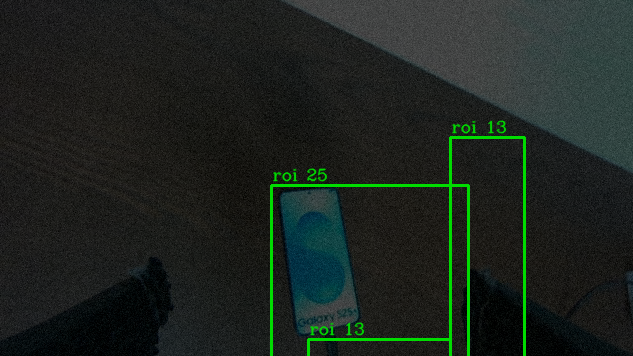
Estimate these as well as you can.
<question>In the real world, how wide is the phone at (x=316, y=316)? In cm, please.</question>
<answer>7.4 cm</answer>
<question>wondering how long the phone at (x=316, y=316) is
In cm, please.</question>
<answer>15.6 cm</answer>
